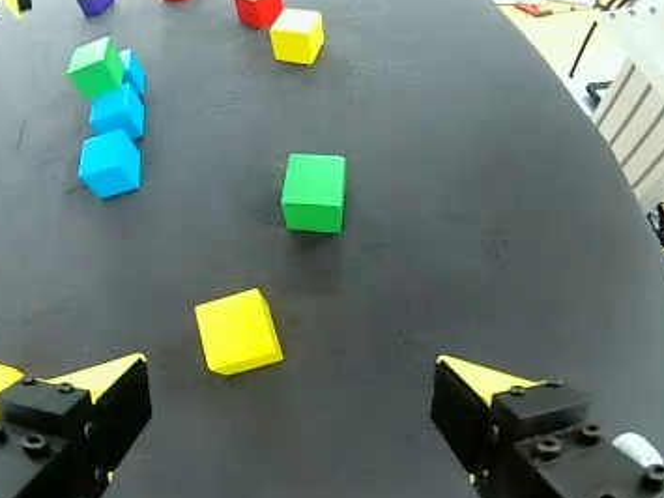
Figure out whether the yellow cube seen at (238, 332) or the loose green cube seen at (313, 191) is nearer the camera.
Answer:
yellow cube
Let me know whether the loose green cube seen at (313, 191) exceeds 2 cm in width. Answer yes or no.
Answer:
yes
